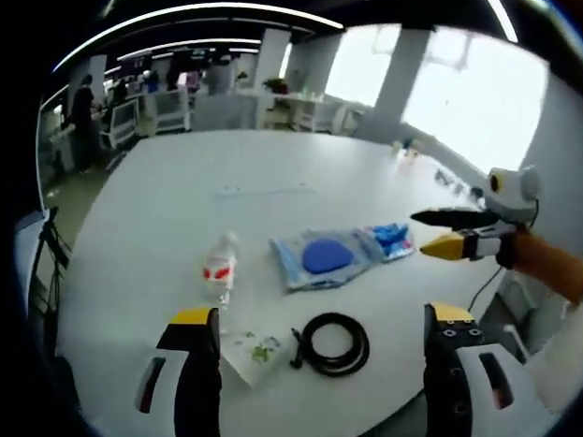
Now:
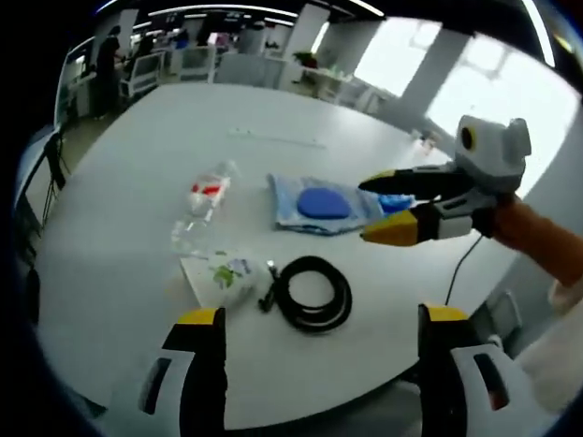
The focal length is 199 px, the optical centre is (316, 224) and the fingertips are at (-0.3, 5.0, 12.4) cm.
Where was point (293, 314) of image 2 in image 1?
[320, 365]
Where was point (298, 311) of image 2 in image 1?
[323, 362]
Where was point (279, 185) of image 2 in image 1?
[282, 249]
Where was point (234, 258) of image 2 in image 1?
[263, 337]
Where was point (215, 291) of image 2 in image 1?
[256, 367]
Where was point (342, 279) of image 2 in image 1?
[357, 326]
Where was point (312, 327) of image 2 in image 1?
[337, 372]
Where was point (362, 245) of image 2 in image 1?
[370, 288]
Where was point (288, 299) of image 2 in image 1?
[314, 355]
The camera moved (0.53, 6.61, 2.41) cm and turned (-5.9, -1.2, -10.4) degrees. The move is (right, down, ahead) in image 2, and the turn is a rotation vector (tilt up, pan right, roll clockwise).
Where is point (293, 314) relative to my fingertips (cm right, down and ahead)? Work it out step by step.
Same point in image 1: (320, 365)
Lens distortion: too large to triangulate
Estimated depth ≈ 22.6 cm
Right of the camera ≈ -2.7 cm
Down from the camera ≈ 11.1 cm
From the fingertips = (right, down, depth) - fingertips = (-2.7, 11.1, 22.6) - (-0.3, 5.0, 12.4) = (-2.4, 6.1, 10.2) cm
Is that point where the fingertips would close? no
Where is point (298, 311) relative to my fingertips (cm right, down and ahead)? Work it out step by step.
Same point in image 1: (323, 362)
Lens distortion: too large to triangulate
Estimated depth ≈ 22.9 cm
Right of the camera ≈ -2.2 cm
Down from the camera ≈ 10.7 cm
From the fingertips = (right, down, depth) - fingertips = (-2.2, 10.7, 22.9) - (-0.3, 5.0, 12.4) = (-1.9, 5.7, 10.5) cm
Is that point where the fingertips would close? no
